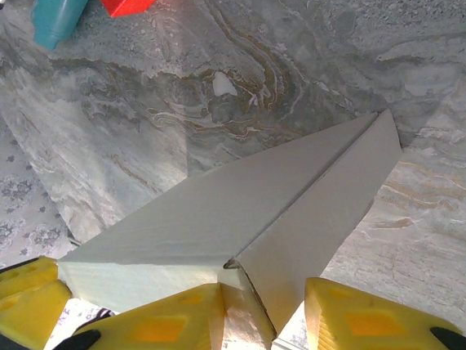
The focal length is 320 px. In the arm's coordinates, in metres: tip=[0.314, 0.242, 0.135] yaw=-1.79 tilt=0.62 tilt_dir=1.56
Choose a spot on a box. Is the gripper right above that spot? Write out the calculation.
Box: pixel (236, 214)
Spot straight below the gripper: (268, 291)
Offset right in the picture: about -0.027 m
Offset up in the picture: about 0.003 m
Picture right, in the arm's axes = (cos(yaw), sin(yaw)) = (cos(-1.79), sin(-1.79)) = (-0.217, -0.976)
Picture up, in the arm's axes = (-sin(yaw), cos(yaw)) = (0.976, -0.217)
Move = offset right * picture right + offset up * picture up = -0.027 * (-0.217, -0.976) + 0.003 * (0.976, -0.217) = (0.009, 0.026) m
Target = tip + move = (0.314, 0.242) + (0.009, 0.026) = (0.323, 0.268) m
Length of the move = sqrt(0.009^2 + 0.026^2) = 0.028 m
Lined up (within 0.02 m)? 0.028 >= 0.02, so no
